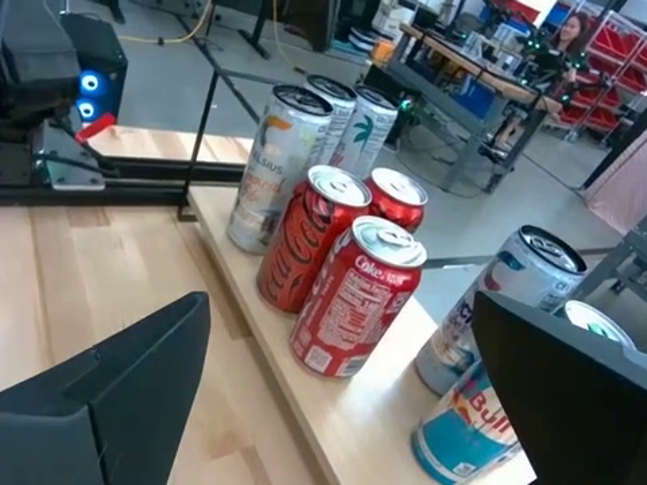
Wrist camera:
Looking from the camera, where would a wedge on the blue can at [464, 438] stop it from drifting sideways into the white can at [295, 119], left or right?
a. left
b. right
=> a
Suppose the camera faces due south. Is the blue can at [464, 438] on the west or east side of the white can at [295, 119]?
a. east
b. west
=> b
